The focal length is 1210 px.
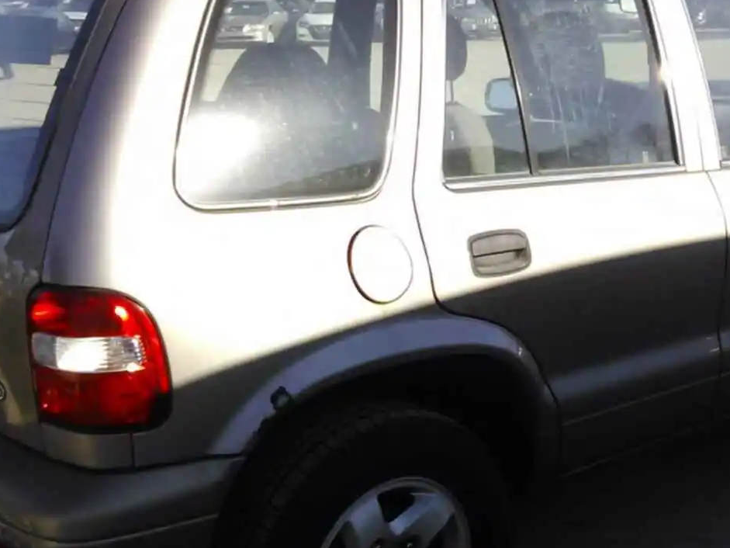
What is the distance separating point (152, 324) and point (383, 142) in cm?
73

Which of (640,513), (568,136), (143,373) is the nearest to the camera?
(143,373)

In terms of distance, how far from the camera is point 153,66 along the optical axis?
2.55 meters

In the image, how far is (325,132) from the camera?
2.78 meters

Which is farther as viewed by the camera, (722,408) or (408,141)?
(722,408)

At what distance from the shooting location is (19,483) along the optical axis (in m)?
2.57

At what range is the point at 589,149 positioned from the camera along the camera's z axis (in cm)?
326

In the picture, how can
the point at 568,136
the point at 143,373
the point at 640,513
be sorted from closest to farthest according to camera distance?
the point at 143,373
the point at 568,136
the point at 640,513

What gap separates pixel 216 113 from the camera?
263 cm

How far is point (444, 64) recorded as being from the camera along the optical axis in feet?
9.68

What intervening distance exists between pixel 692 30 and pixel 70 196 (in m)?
1.94

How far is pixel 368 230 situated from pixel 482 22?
2.31 feet

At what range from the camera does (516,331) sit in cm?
300

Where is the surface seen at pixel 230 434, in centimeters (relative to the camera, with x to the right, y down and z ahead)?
(-28, 34, 257)

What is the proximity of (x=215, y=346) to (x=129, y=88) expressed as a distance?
1.82 feet

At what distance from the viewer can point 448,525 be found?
297 cm

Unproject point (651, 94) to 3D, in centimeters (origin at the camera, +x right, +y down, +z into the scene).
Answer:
(82, -51, 341)

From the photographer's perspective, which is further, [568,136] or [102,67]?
[568,136]

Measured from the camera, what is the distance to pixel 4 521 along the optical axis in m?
2.56

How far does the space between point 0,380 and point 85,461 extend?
302 mm

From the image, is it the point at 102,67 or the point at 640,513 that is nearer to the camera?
the point at 102,67

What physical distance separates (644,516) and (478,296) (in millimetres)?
1580

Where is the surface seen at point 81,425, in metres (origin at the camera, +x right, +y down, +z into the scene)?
(-0.57, 0.31, 2.50)
